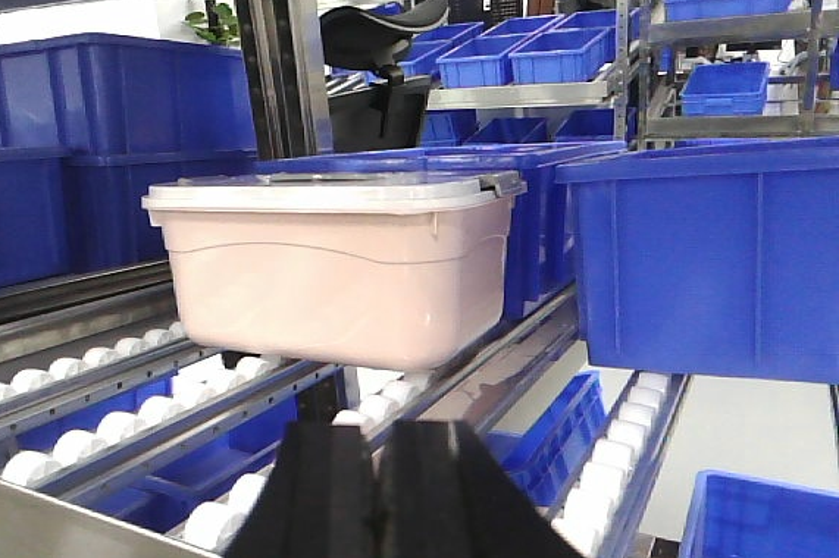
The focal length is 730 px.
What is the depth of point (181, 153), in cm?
105.8
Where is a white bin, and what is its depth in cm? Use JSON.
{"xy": [337, 275], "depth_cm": 58.2}
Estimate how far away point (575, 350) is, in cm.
64.0
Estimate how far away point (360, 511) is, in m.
0.093
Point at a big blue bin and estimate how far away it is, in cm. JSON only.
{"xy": [722, 260], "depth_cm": 54.2}
